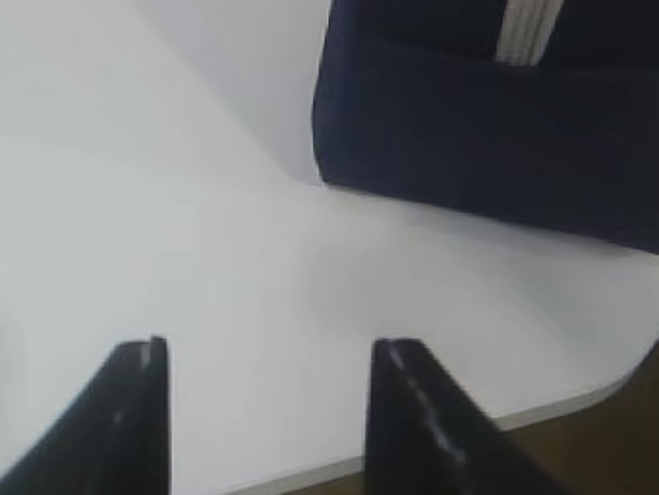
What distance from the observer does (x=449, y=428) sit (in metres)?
0.097

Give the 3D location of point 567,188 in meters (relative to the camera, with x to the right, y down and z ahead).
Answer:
(0.084, -0.021, 0.345)

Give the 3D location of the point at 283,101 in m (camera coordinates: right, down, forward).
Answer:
(-0.020, -0.064, 0.415)

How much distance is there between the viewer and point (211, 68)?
1.389ft

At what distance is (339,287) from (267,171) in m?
0.061

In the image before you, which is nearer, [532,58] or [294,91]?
[532,58]

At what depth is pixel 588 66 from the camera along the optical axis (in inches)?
11.67

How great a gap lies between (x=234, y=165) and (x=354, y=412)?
0.116 meters

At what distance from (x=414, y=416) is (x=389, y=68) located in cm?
22.9

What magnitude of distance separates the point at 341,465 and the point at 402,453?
0.243m

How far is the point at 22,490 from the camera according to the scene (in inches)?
3.22

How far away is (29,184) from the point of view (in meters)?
0.387

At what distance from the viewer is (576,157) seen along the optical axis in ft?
1.081

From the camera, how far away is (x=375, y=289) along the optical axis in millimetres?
370

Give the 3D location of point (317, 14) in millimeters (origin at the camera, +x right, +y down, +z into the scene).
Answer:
(-5, -110, 442)

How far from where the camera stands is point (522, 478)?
89 mm

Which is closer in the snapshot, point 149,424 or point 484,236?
point 149,424

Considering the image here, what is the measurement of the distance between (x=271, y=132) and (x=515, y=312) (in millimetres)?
125

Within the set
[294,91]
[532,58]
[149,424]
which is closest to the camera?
[149,424]

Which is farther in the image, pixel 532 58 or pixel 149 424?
pixel 532 58

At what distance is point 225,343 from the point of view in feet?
1.168

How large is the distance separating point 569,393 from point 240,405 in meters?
0.116

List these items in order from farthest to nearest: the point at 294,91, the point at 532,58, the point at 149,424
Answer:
the point at 294,91, the point at 532,58, the point at 149,424
